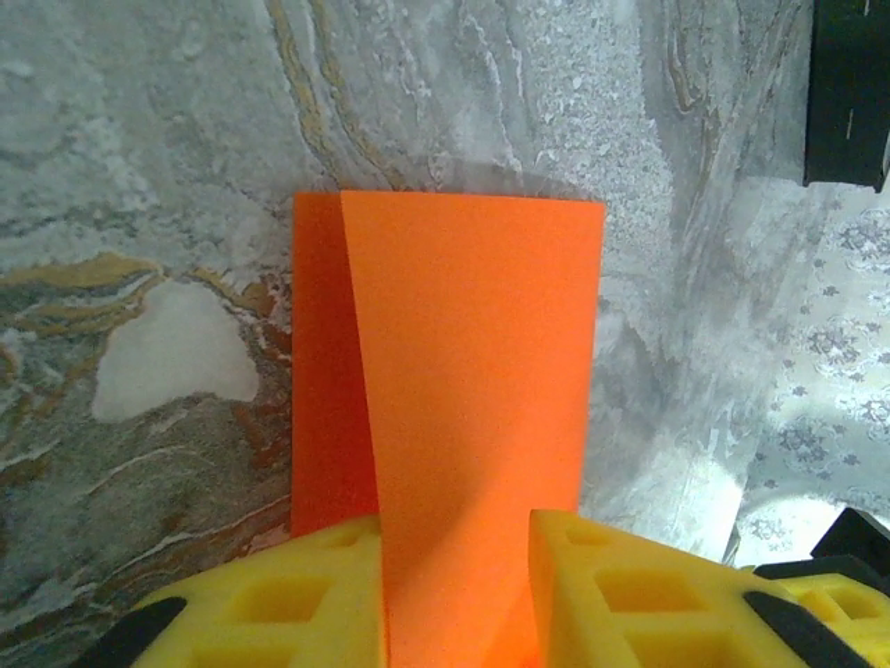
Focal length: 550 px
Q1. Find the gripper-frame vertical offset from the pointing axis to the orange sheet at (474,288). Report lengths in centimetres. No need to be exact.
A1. up 4

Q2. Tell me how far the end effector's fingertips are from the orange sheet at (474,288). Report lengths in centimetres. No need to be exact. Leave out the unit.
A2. 4

